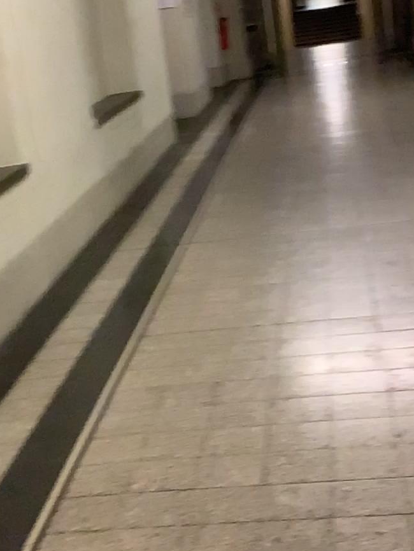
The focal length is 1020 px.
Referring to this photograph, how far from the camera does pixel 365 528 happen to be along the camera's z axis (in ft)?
8.94

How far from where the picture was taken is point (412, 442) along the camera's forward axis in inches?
124

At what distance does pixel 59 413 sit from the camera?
12.2 ft

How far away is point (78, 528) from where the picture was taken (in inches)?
114

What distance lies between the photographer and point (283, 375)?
3.81m

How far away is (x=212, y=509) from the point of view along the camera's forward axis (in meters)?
2.92

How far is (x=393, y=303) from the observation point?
173 inches
